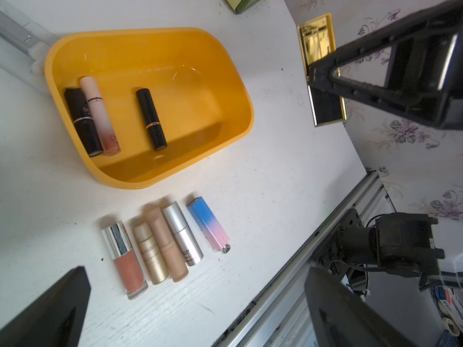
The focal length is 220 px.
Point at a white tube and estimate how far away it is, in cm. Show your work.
Position in the image: (104, 127)
Opposite edges: (86, 76), (113, 154)
Size in the image = √((113 − 86)² + (154 − 76)²) = 83 px
Real size ≈ 9.3 cm
Depth = focal length × real size ÷ size in the image = 220 × 9.3 ÷ 83 = 24.7 cm
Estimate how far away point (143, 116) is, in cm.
29.5
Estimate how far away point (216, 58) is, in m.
0.339
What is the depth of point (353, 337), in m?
0.066
